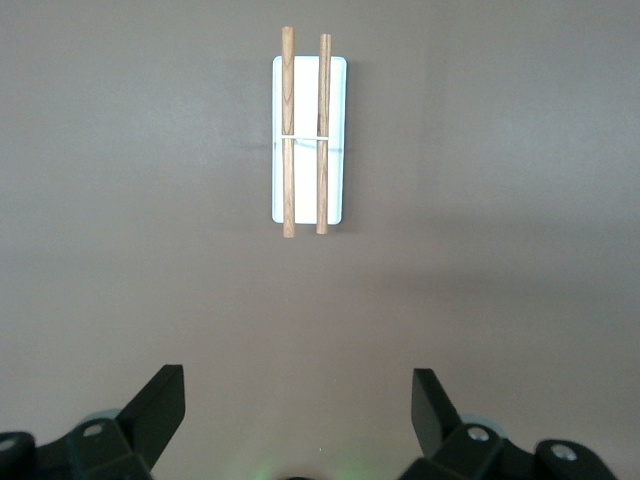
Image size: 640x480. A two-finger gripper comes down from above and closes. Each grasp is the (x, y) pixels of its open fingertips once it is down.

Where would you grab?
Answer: [[268, 136], [312, 119]]

